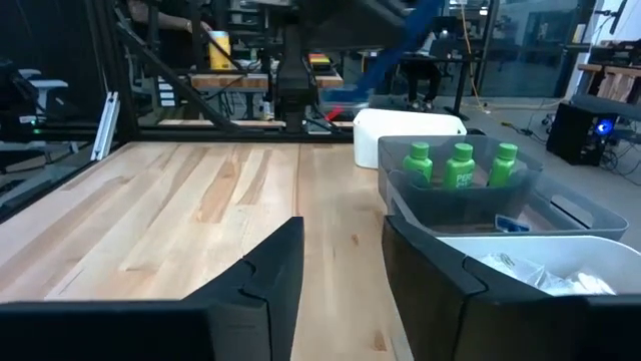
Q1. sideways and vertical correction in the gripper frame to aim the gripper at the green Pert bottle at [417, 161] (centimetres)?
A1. 11.3 right / 7.1 down

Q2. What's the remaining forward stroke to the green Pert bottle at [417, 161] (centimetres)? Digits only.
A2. 30.2

